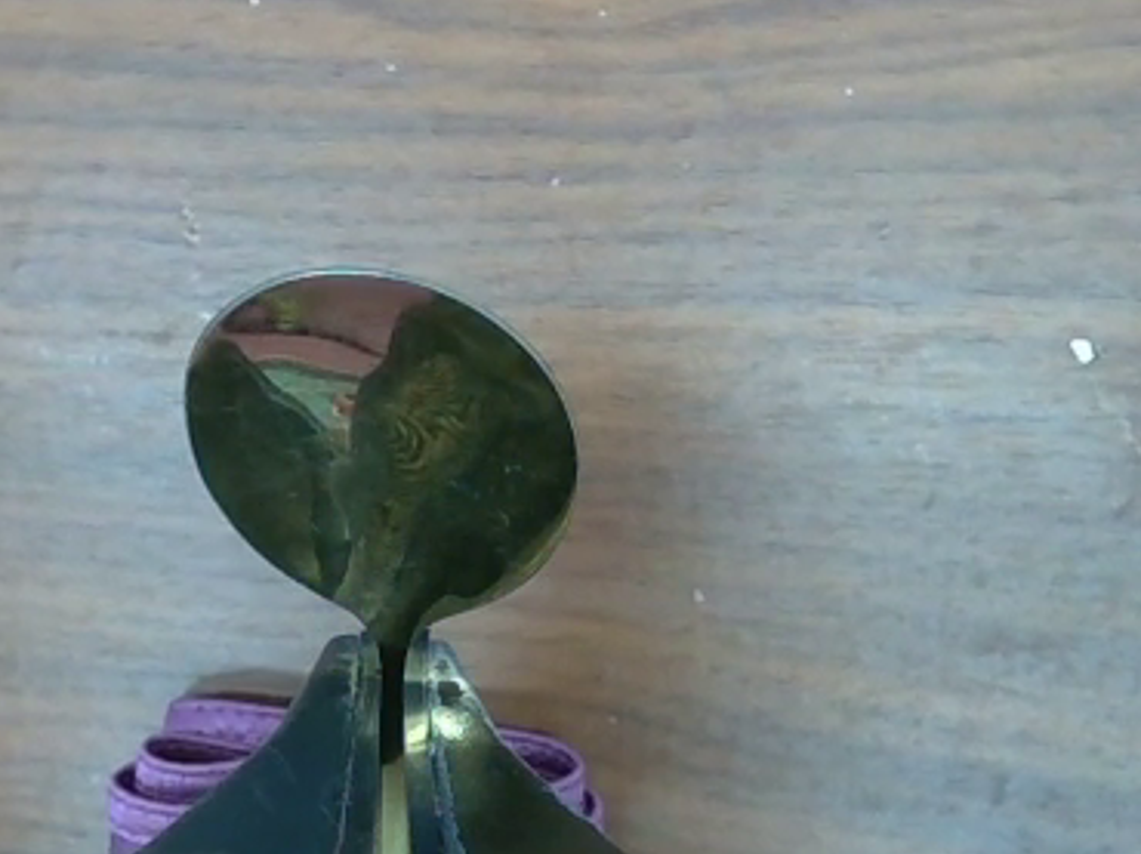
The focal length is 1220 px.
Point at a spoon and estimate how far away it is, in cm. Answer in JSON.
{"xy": [377, 433], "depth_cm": 12.3}
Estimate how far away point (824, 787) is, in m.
0.195
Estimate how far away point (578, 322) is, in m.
0.196
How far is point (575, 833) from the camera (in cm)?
8.7
